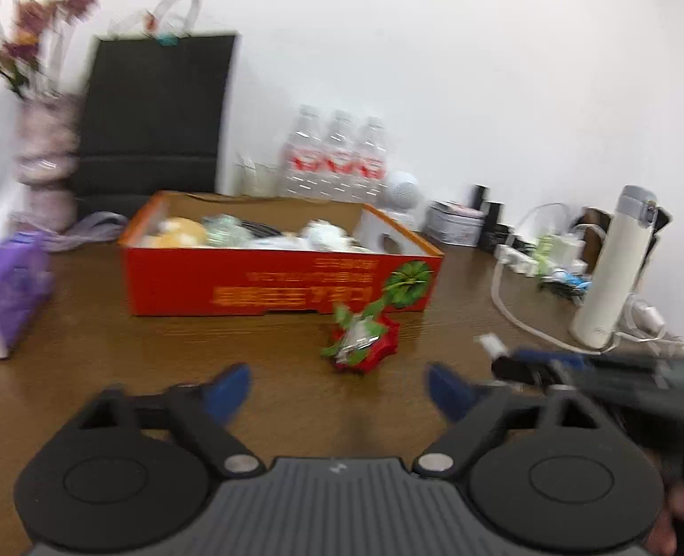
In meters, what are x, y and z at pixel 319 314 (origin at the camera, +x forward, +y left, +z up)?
(0.340, 0.023, -0.037)

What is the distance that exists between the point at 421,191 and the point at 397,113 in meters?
0.181

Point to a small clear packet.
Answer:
(486,341)

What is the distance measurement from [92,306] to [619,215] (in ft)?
2.066

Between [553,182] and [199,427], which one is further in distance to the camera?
[553,182]

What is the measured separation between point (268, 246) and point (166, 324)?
139mm

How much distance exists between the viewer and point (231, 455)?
61 mm

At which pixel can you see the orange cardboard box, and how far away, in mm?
[275,294], 309 mm

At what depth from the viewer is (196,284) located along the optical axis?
0.907 feet

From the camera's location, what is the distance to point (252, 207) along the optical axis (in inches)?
18.95

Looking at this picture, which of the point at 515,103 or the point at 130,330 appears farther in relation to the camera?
the point at 515,103

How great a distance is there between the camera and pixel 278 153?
0.585m

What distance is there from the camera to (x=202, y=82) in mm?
400

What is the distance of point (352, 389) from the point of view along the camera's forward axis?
247 mm

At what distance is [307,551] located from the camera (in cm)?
3.7

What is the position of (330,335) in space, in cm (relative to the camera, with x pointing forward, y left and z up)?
(30.7, 1.1, -5.4)

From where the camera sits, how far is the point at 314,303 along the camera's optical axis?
0.329 meters

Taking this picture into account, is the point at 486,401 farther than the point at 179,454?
Yes

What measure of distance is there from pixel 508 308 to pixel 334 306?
0.268 meters
